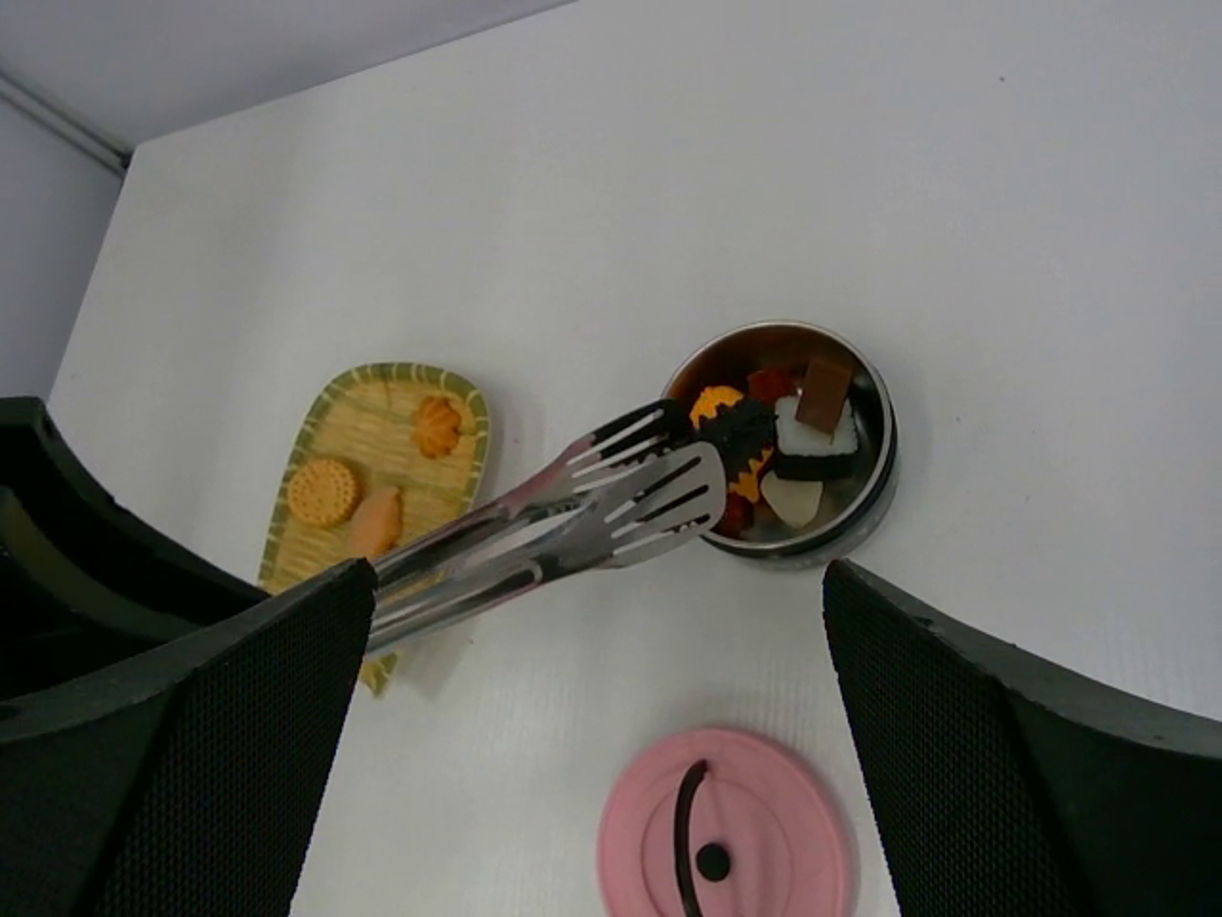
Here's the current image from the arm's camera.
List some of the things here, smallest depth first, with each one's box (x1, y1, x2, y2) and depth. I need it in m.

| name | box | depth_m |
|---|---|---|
| metal pot | [664, 321, 899, 567] | 0.330 |
| pink round lid | [598, 730, 852, 917] | 0.349 |
| orange toy food | [689, 386, 745, 430] | 0.385 |
| orange toy food | [727, 447, 773, 504] | 0.388 |
| red toy food | [714, 493, 754, 539] | 0.392 |
| red toy food | [747, 369, 796, 405] | 0.394 |
| orange toy food | [414, 397, 462, 458] | 0.496 |
| orange toy food | [349, 487, 403, 560] | 0.503 |
| orange toy food | [286, 458, 361, 527] | 0.520 |
| yellow tray | [260, 363, 491, 695] | 0.539 |

